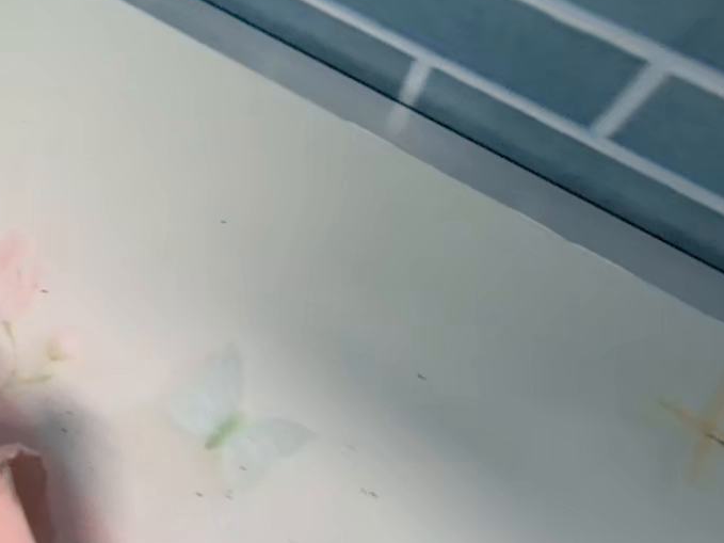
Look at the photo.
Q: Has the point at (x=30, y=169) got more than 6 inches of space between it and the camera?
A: yes
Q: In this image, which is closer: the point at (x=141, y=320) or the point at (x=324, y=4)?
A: point at (x=141, y=320)
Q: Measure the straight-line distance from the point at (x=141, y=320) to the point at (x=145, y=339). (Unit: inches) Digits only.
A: 0.3
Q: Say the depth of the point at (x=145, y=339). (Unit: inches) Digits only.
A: 9.4
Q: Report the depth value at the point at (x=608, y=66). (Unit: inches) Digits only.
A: 10.5
